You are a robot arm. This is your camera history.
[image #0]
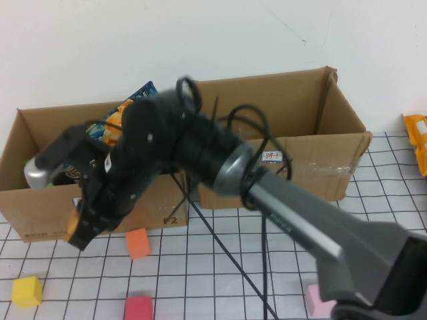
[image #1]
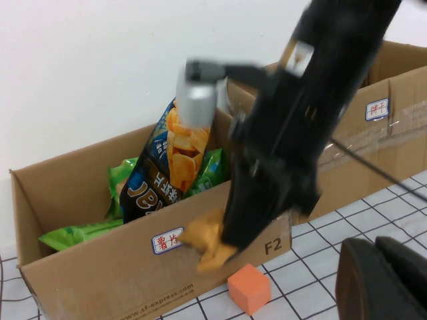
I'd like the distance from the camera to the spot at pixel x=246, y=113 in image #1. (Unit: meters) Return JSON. {"value_m": 0.581}
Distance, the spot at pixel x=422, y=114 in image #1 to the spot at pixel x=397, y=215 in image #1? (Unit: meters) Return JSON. {"value_m": 0.146}
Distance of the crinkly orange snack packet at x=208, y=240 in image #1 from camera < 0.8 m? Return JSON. {"value": true}
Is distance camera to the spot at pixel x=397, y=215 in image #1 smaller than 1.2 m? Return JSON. {"value": true}
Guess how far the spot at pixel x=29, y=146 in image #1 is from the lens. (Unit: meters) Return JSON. {"value_m": 0.567}
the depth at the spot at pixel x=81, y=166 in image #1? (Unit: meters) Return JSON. {"value_m": 0.581}
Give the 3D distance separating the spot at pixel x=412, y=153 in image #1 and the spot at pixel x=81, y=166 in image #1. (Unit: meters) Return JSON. {"value_m": 0.492}
